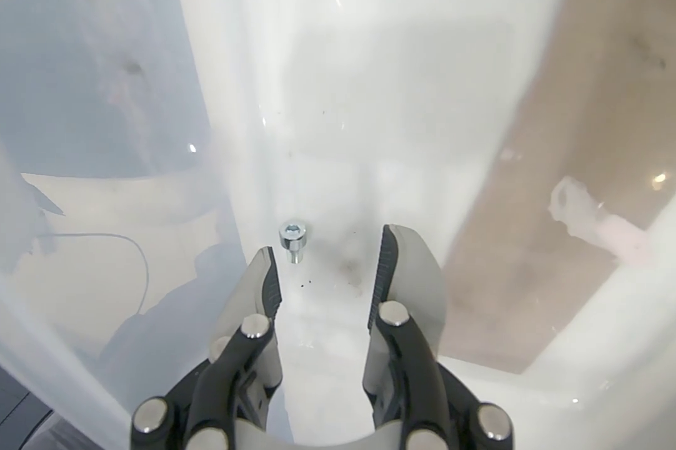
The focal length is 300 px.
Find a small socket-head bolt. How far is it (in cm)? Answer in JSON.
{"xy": [293, 231], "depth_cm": 13.5}
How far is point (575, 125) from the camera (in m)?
0.09
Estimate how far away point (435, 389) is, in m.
0.07
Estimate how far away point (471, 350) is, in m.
0.16
